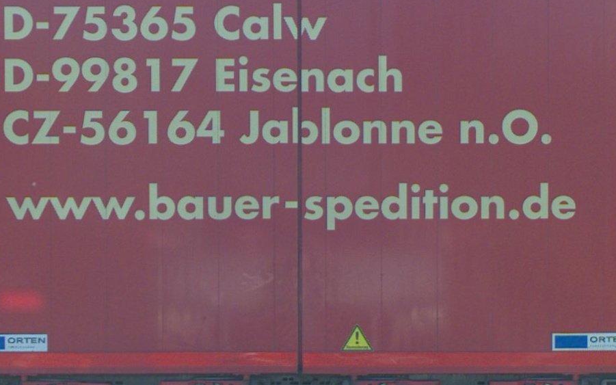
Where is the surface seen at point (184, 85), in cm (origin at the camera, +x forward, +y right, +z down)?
(833, -44, -38)

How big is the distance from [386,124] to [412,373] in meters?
0.90

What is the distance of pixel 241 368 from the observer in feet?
27.4

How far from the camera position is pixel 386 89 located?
8.41m

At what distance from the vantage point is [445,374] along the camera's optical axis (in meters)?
8.35

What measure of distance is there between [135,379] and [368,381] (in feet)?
2.80

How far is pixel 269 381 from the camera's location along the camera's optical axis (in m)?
8.57

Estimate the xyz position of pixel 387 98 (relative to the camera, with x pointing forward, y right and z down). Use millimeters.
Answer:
(8407, 285, -335)

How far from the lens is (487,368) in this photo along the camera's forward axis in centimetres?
834

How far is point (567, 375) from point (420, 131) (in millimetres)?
1018

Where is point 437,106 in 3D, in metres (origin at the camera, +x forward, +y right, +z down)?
(8.38, 0.46, -0.31)

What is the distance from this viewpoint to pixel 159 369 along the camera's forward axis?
329 inches

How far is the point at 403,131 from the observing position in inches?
334

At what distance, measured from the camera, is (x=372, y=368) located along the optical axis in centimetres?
835

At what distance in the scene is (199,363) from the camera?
27.6 feet

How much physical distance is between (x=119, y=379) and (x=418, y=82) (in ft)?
4.95

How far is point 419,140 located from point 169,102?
920 mm
